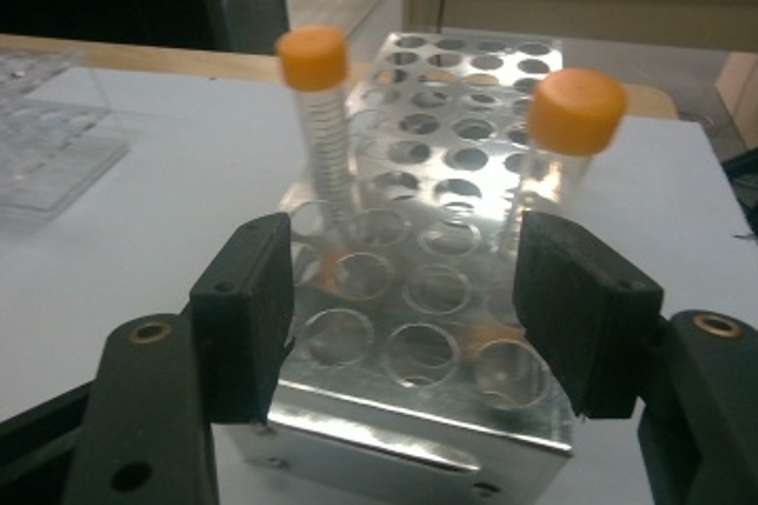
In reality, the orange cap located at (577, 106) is 2 centimetres wide.
